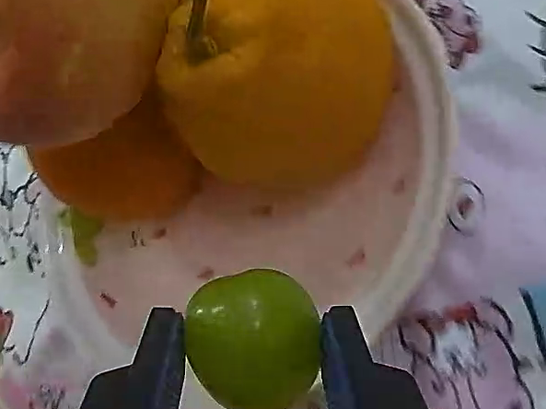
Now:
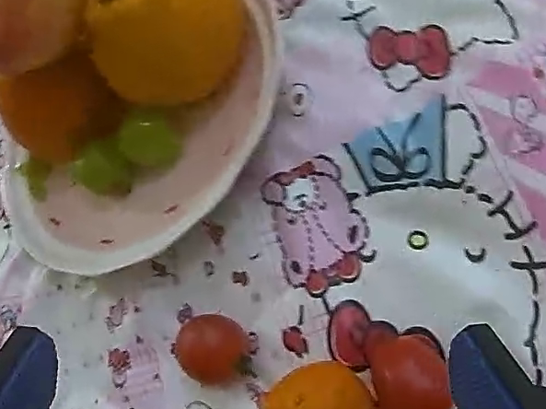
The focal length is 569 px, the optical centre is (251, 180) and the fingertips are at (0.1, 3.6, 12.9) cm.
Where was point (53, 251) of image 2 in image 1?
[103, 346]
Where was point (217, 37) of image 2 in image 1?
[361, 106]
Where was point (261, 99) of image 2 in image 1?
[414, 202]
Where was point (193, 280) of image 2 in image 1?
out of view
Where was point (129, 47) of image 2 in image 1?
[223, 115]
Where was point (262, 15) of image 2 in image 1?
[422, 62]
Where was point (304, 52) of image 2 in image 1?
[476, 129]
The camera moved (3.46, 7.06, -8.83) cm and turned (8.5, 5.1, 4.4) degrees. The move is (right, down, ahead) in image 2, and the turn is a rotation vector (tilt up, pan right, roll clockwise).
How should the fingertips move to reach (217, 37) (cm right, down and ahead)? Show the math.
In image 1: (361, 106)
Lens distortion: small
Without the rotation = (361, 106) rotated by (-8.5, -5.1, -4.4) degrees = (306, 185)
Disparity in y = 185 - 37 = 148 px
Pixels from centre = 185 - 180 = 5 px
Depth = (focal length × move down - pixels from centre × move ahead) / disparity = (569 × 7.06 - 5 × (-8.83)) / 148 = (4017.14 - (-44.15)) / 148 = 4061.29 / 148 = 27.4 cm
Right of the camera ≈ -1.7 cm
Down from the camera ≈ -7.1 cm
Offset = (right, down, depth) - fingertips = (-1.7, -7.1, 27.4) - (0.1, 3.6, 12.9) = (-1.8, -10.7, 14.5) cm
Between the fingers? no
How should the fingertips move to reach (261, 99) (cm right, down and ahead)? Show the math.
In image 1: (414, 202)
Lens distortion: small
Without the rotation = (414, 202) rotated by (-8.5, -5.1, -4.4) degrees = (367, 276)
Disparity in y = 276 - 99 = 177 px
Pixels from centre = 276 - 180 = 96 px
Depth = (focal length × move down - pixels from centre × move ahead) / disparity = (569 × 7.06 - 96 × (-8.83)) / 177 = (4017.14 - (-847.68)) / 177 = 4864.82 / 177 = 27.5 cm
Right of the camera = (x - centre x) × depth / focal length = (261 - 251) × 27.5 / 569 = 0.5 cm
Down from the camera = (y - centre y) × depth / focal length = (99 - 180) × 27.5 / 569 = -3.9 cm
Offset = (right, down, depth) - fingertips = (0.5, -3.9, 27.5) - (0.1, 3.6, 12.9) = (0.4, -7.5, 14.6) cm
Between the fingers? no
